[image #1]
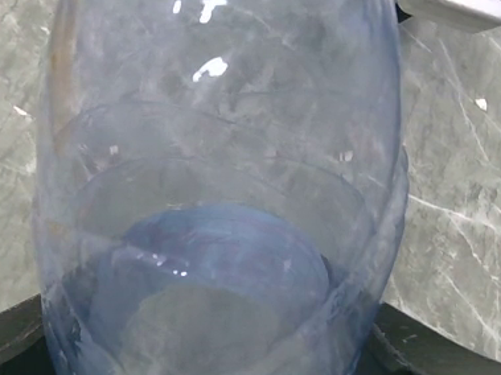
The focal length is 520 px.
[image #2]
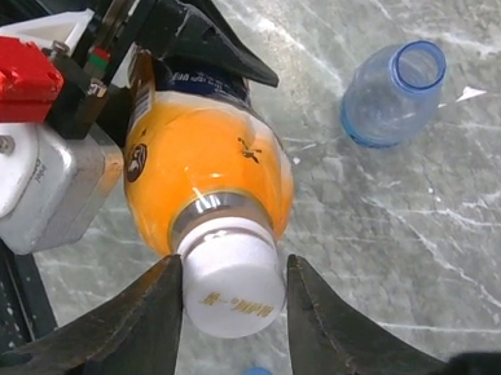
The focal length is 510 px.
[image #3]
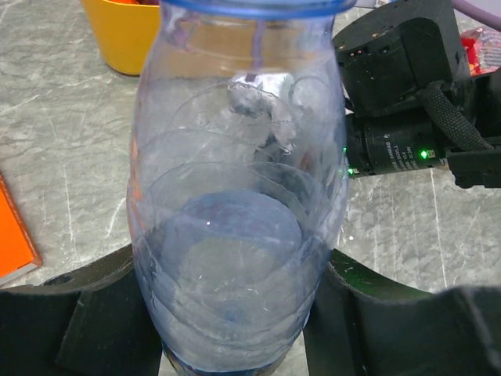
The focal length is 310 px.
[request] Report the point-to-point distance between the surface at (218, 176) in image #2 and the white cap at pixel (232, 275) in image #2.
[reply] The surface at (218, 176) in image #2 and the white cap at pixel (232, 275) in image #2 are 0.037m apart.
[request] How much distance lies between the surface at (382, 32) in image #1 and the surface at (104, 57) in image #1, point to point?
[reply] The direct distance between the surface at (382, 32) in image #1 and the surface at (104, 57) in image #1 works out to 0.185m.
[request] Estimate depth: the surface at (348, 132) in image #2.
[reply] Judging by eye, the surface at (348, 132) in image #2 is 0.406m from the camera.
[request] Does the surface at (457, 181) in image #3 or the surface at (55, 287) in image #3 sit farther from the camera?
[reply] Ranking the surface at (457, 181) in image #3 and the surface at (55, 287) in image #3 by depth, the farther comes out as the surface at (457, 181) in image #3.
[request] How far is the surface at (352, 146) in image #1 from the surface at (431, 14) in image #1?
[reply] Straight-line distance, the surface at (352, 146) in image #1 to the surface at (431, 14) in image #1: 0.128m.
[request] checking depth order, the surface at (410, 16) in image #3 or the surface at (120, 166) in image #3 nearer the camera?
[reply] Of the surface at (120, 166) in image #3 and the surface at (410, 16) in image #3, the one nearer the lens is the surface at (410, 16) in image #3.
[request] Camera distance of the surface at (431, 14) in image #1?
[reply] The z-distance from the camera to the surface at (431, 14) in image #1 is 0.209m.
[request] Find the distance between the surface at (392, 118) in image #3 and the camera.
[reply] Seen from the camera, the surface at (392, 118) in image #3 lies at a depth of 0.229m.
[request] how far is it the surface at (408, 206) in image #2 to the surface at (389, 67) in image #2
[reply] A string stretched from the surface at (408, 206) in image #2 to the surface at (389, 67) in image #2 would measure 0.184m.
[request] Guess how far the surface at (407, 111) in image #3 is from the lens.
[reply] The surface at (407, 111) in image #3 sits 0.220m from the camera.
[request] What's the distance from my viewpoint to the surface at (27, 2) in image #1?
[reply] Measured from the camera, the surface at (27, 2) in image #1 is 0.325m away.
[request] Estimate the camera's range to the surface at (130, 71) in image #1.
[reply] The depth of the surface at (130, 71) in image #1 is 0.322m.
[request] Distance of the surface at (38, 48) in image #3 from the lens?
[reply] The camera is separated from the surface at (38, 48) in image #3 by 0.392m.
